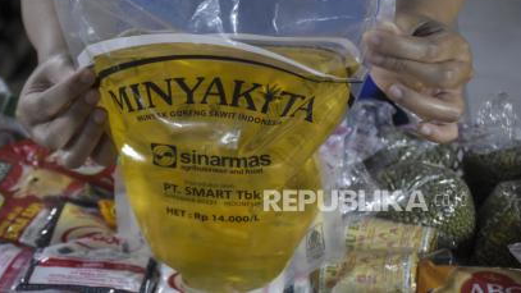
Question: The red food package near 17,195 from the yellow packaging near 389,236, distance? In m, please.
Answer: 0.409 metres.

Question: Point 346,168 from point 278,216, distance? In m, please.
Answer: 0.232 metres.

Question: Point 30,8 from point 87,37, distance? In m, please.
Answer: 0.333 metres.

